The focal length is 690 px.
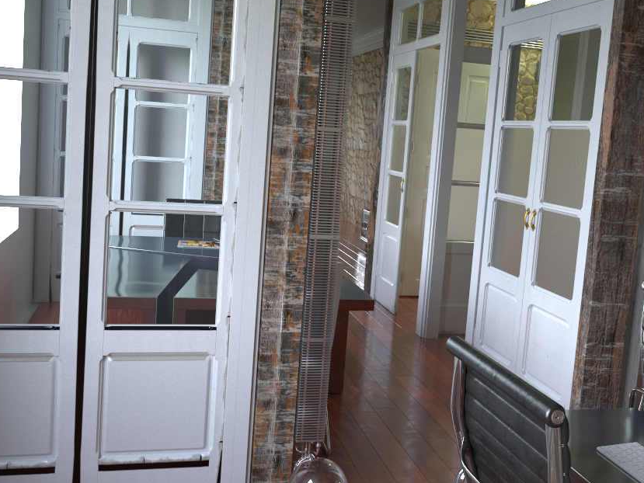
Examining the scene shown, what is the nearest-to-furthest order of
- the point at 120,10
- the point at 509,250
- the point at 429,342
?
the point at 120,10 < the point at 509,250 < the point at 429,342

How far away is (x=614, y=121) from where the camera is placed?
2693 millimetres

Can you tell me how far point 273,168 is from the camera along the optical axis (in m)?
2.50

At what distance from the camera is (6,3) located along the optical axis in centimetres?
223

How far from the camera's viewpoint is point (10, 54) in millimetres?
2257

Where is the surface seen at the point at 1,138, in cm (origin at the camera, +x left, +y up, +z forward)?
(108, 35, 230)

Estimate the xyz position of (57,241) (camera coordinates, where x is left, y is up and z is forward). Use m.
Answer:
(0.93, 0.00, 2.40)

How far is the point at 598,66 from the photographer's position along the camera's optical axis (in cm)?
320

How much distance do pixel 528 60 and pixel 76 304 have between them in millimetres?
2759

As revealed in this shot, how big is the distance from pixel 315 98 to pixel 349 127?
9.27 m

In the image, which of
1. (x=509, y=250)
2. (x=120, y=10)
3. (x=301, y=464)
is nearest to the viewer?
(x=120, y=10)

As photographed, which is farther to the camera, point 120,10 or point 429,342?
point 429,342

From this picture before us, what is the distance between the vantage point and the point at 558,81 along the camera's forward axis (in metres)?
3.54

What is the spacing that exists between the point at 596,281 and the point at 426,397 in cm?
152

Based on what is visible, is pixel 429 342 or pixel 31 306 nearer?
pixel 31 306

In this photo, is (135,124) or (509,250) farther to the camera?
(509,250)

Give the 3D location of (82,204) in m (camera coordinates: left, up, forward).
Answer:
(0.83, 0.13, 2.38)

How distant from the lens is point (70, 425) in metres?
2.51

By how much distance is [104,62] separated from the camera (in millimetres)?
2317

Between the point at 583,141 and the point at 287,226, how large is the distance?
5.46 ft

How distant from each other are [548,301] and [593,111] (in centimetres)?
100

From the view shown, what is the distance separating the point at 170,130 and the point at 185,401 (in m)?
1.00

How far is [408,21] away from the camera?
18.6 feet
